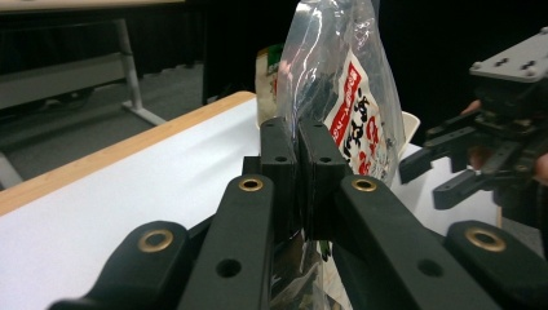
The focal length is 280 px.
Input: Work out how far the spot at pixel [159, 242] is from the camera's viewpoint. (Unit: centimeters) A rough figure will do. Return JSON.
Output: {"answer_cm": 6}
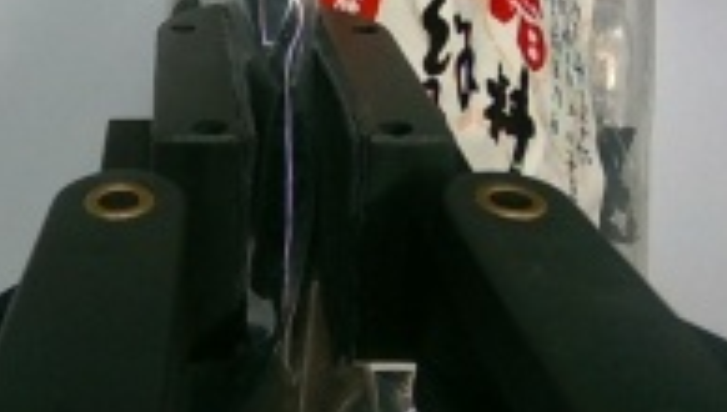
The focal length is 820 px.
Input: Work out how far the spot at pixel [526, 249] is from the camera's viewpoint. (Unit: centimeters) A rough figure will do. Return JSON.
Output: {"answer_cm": 7}
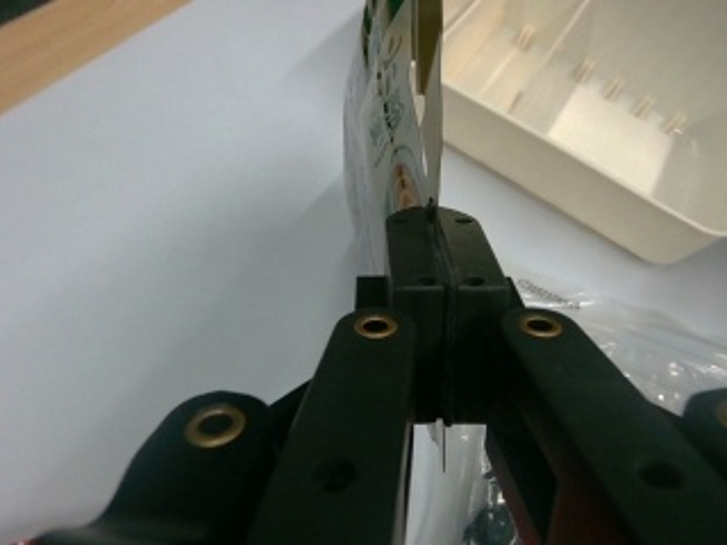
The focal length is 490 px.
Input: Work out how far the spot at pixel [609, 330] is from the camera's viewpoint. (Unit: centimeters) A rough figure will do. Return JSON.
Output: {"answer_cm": 27}
